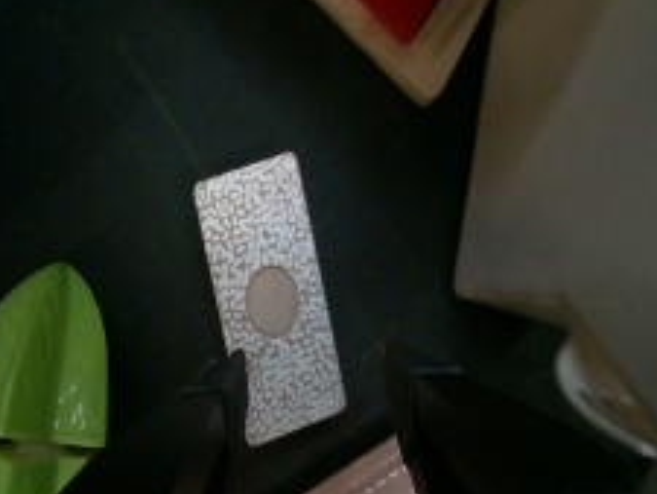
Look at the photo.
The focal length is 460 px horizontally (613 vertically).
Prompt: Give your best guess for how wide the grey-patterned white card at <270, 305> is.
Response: About 0.034 metres.

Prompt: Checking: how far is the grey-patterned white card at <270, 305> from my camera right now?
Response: About 0.154 metres.

